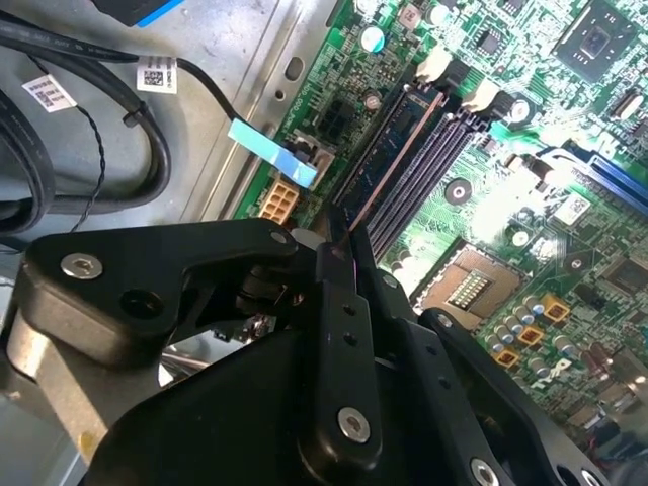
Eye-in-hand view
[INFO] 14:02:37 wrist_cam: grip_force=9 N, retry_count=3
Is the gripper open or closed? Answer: It looks closed.
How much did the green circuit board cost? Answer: Can't tell from the photo.
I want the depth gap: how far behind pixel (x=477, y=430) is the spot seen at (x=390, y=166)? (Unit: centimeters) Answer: 8.6 cm
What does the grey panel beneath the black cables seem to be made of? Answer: It seems to be made of metal.
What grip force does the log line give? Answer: The log line gives a grip force of 9 N.
